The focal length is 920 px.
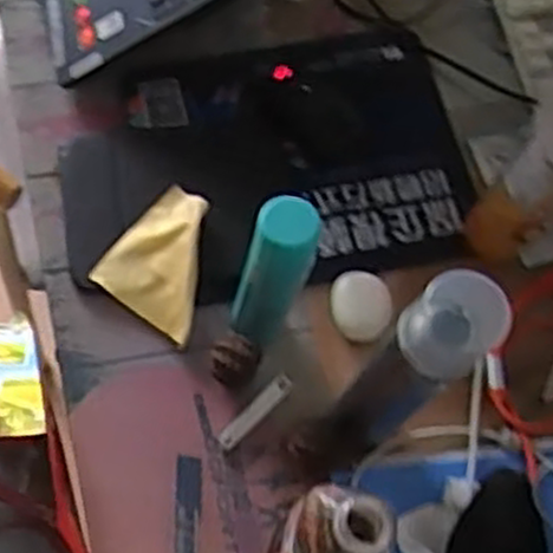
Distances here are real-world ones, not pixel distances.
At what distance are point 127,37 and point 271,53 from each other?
0.15m

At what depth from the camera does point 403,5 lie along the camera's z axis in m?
0.94

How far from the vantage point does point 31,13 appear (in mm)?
891

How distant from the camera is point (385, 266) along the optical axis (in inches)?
32.86

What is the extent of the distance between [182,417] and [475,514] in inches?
9.49

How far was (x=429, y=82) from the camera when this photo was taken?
0.91m

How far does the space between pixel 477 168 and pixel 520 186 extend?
0.16 metres

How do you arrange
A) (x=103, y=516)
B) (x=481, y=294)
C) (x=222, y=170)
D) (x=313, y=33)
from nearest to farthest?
1. (x=481, y=294)
2. (x=103, y=516)
3. (x=222, y=170)
4. (x=313, y=33)

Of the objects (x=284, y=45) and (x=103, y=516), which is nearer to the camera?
(x=103, y=516)

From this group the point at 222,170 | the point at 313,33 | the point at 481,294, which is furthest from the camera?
the point at 313,33

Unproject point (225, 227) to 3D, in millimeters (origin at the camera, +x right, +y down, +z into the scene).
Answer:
(-47, -44, 835)

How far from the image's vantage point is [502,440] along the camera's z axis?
2.558 ft

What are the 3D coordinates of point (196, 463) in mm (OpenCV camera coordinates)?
(-65, 153, 745)

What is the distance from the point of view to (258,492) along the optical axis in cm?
74.3

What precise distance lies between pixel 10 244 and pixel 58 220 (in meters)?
0.32

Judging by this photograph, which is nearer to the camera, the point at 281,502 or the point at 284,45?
the point at 281,502

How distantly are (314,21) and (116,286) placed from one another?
1.115 feet

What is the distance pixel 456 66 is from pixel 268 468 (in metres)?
0.44

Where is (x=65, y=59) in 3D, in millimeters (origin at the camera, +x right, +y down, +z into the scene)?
(-195, -200, 848)

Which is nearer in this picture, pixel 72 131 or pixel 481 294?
pixel 481 294

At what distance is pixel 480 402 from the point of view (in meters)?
0.78

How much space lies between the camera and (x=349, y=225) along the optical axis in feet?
2.78

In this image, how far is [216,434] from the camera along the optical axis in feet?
2.46
